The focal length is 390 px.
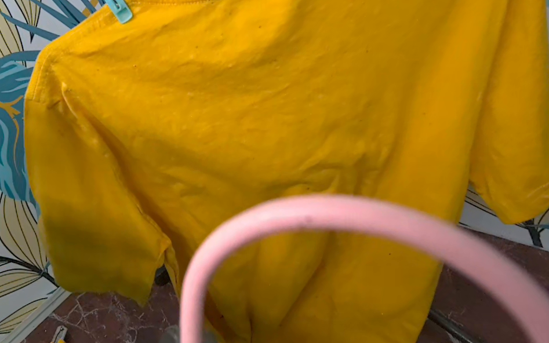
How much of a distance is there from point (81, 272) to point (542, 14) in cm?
45.9

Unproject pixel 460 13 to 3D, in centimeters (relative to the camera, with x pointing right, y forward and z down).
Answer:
(14.3, 34.5, -12.0)

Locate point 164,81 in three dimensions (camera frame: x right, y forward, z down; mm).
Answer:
(-95, 319, -72)

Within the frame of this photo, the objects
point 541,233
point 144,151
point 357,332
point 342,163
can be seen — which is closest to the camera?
point 144,151

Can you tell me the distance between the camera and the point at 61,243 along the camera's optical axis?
1.206 ft

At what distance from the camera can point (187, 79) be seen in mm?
321

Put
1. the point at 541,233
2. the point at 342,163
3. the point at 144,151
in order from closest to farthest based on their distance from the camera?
1. the point at 144,151
2. the point at 342,163
3. the point at 541,233

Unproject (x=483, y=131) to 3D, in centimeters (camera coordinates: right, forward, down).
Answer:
(18.1, 40.5, -3.7)

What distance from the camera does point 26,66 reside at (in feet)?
1.970

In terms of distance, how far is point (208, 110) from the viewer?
34.3 cm

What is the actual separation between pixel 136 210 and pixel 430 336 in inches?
16.10

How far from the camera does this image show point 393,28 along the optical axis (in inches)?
13.47

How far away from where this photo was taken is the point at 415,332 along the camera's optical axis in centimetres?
52.0

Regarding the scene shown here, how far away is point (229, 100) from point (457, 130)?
0.680 feet

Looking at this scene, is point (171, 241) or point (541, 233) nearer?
point (171, 241)

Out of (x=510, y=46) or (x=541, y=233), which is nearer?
(x=510, y=46)

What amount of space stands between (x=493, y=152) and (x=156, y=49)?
31.8 cm

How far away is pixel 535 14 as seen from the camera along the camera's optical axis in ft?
1.127

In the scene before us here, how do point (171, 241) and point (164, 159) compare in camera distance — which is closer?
point (164, 159)

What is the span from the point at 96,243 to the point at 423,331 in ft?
1.416

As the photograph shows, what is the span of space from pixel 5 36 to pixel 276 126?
51.7 cm

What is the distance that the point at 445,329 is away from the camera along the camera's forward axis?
57.6 cm

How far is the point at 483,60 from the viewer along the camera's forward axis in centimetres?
36.2
